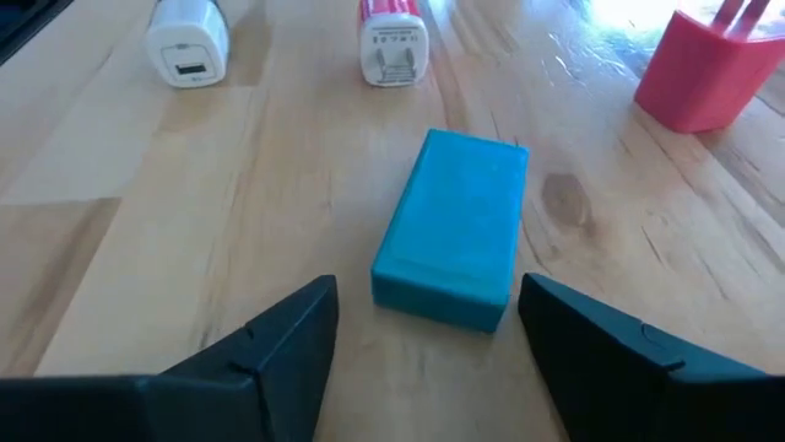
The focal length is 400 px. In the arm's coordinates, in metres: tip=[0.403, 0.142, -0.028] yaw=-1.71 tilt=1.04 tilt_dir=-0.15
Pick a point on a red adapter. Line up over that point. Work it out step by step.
Red adapter: pixel (393, 39)
Spot straight below the gripper: (439, 289)
Error right in the picture ≈ -0.015 m
Error up in the picture ≈ 0.104 m
Picture right, in the arm's axes = (cos(yaw), sin(yaw)) = (cos(-1.71), sin(-1.71)) = (-0.139, -0.990)
Picture up, in the arm's axes = (-sin(yaw), cos(yaw)) = (0.990, -0.139)
Move = error right × picture right + error up × picture up = -0.015 × (-0.139, -0.990) + 0.104 × (0.990, -0.139) = (0.105, 0.000) m
New position = tip + move = (0.403, 0.142) + (0.105, 0.000) = (0.508, 0.142) m
Distance to move = √(0.105² + 0.000²) = 0.105 m
Lined up already (within 0.02 m)? 0.105 ≥ 0.02, so no
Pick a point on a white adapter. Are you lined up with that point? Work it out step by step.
White adapter: pixel (185, 46)
Spot straight below the gripper: (439, 289)
Error right in the picture ≈ -0.098 m
Error up in the picture ≈ 0.101 m
Picture right, in the arm's axes = (cos(yaw), sin(yaw)) = (cos(-1.71), sin(-1.71)) = (-0.139, -0.990)
Picture up, in the arm's axes = (-sin(yaw), cos(yaw)) = (0.990, -0.139)
Move = error right × picture right + error up × picture up = -0.098 × (-0.139, -0.990) + 0.101 × (0.990, -0.139) = (0.114, 0.083) m
New position = tip + move = (0.403, 0.142) + (0.114, 0.083) = (0.517, 0.225) m
Distance to move = √(0.114² + 0.083²) = 0.141 m
Lined up (within 0.02 m)? 0.141 ≥ 0.02, so no
